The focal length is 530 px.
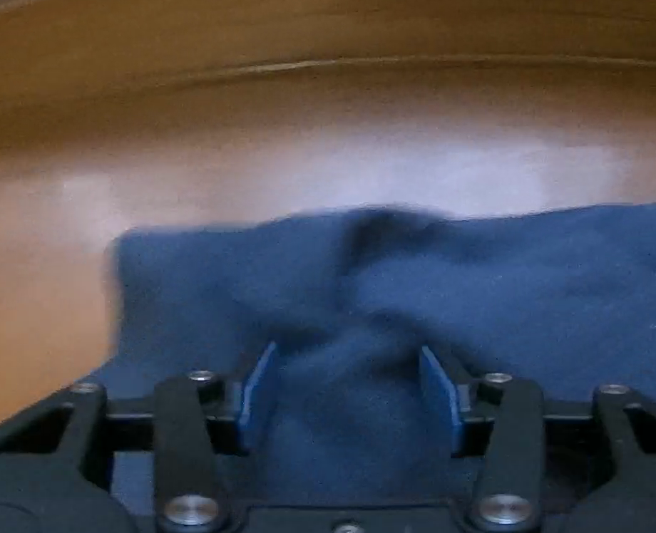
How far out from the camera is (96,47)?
300 mm

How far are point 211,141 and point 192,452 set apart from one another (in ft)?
0.750

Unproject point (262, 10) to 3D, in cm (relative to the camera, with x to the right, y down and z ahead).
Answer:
(-4.1, -15.3, 29.1)

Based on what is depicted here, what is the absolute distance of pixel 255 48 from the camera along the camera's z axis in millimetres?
313

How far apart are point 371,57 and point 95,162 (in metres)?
0.180

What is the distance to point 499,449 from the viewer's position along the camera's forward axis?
73 mm

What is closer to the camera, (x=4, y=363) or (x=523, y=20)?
(x=4, y=363)

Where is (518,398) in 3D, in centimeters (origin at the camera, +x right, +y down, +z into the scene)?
(3.5, 2.5, 9.1)

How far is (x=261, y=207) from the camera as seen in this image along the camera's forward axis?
25.0 cm

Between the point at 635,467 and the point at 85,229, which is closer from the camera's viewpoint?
the point at 635,467

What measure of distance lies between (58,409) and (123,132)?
0.241 meters

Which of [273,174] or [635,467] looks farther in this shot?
[273,174]

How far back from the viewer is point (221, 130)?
28.2cm

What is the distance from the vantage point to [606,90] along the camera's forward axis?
0.940ft

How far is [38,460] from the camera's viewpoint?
0.065 meters

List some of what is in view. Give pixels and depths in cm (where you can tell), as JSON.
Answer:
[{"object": "blue garment", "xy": [587, 296]}, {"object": "wooden floor", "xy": [408, 161], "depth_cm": 26.0}]

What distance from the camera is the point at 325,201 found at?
0.248 m

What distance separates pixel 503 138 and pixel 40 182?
0.865 feet
